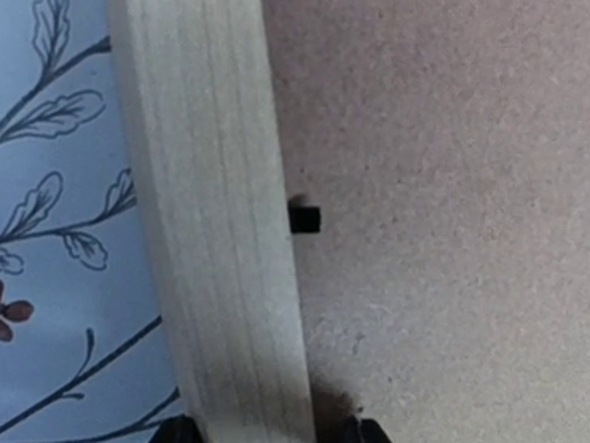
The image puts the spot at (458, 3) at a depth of 8.9 centimeters.
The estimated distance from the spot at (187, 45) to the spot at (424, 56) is 4.3 centimeters.
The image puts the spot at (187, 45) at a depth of 6.6 centimeters.
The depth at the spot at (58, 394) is 9.4 centimeters.
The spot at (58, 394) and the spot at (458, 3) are 10.4 centimeters apart.
